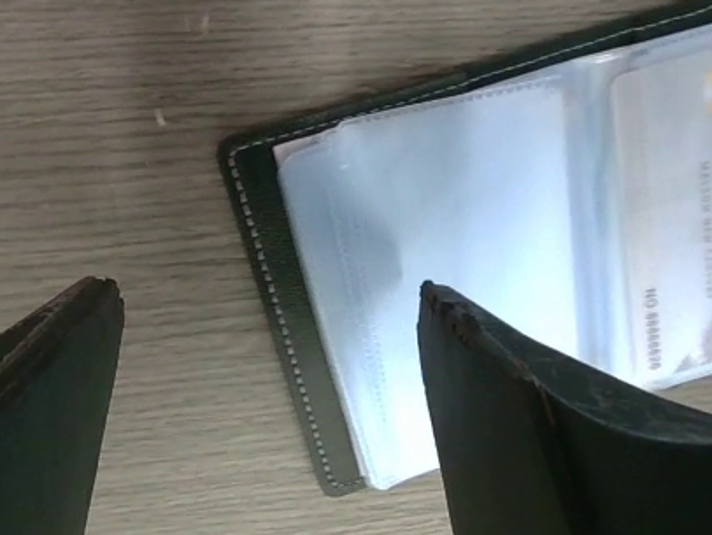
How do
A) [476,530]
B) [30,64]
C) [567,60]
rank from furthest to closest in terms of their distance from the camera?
[567,60]
[30,64]
[476,530]

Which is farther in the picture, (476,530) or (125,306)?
(125,306)

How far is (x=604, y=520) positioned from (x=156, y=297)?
4.62 inches

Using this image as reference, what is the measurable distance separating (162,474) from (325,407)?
4.7 cm

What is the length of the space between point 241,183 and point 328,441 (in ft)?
0.248

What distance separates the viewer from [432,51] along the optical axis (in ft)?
0.509

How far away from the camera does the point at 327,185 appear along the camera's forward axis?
0.510 feet

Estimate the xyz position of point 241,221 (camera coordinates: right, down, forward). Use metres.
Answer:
(-0.027, -0.011, 0.159)

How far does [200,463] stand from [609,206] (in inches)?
4.86

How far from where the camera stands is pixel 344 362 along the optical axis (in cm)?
17.3

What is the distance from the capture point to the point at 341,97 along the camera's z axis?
0.155 metres

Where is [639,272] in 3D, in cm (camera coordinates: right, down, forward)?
(7.1, 0.1, 18.3)

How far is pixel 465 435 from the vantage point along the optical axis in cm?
11.8

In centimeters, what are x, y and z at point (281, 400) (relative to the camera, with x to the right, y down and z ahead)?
(-2.0, 3.5, 18.2)

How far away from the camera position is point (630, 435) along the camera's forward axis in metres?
0.071

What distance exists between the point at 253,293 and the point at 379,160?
0.045 meters

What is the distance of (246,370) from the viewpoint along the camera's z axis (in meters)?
0.176

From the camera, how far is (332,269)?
6.40 inches

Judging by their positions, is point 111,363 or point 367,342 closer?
point 111,363

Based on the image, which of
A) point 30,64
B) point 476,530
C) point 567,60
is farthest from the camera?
point 567,60

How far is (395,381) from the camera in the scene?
0.583ft

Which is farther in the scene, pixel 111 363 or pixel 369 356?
pixel 369 356

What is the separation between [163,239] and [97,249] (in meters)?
0.016
